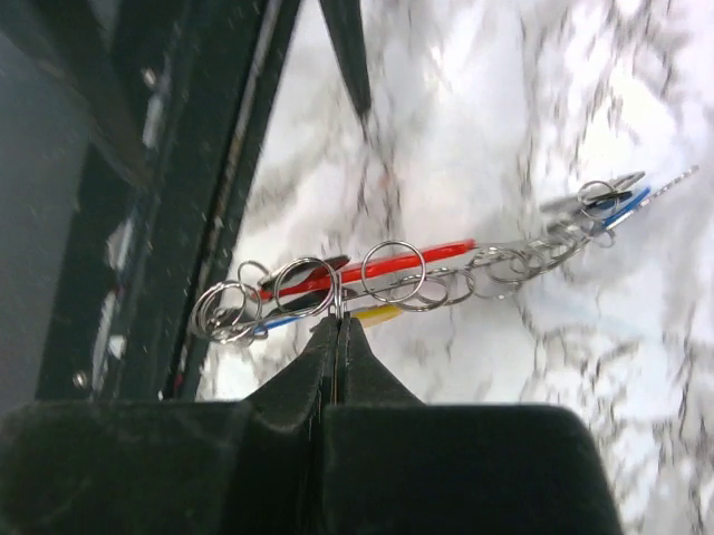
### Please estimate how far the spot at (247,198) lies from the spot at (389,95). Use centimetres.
11.7 centimeters

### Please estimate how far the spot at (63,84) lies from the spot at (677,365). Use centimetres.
27.8 centimeters

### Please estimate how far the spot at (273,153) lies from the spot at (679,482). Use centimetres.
29.7 centimeters

